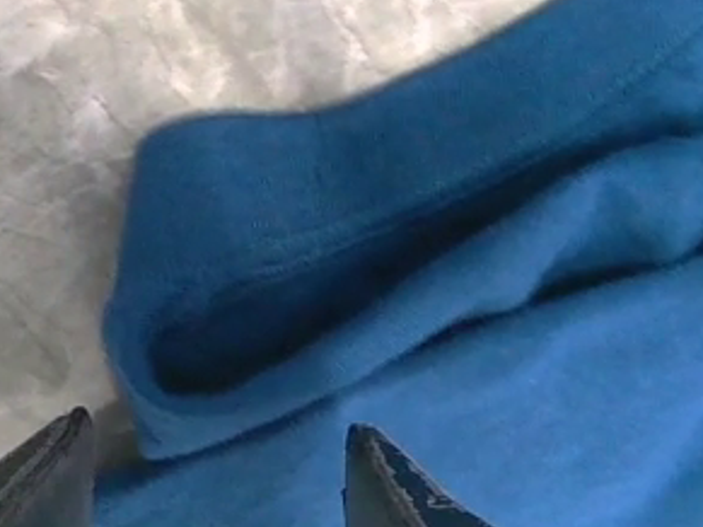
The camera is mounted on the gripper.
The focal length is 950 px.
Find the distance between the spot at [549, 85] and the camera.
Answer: 16.5 centimeters
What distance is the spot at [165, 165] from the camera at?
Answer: 14.3 centimeters
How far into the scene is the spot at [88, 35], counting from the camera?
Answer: 13.2 centimeters
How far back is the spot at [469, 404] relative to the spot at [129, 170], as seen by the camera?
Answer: 4.0 centimeters
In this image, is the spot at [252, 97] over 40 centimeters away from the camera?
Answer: nope
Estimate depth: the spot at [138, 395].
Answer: 14.8 centimeters
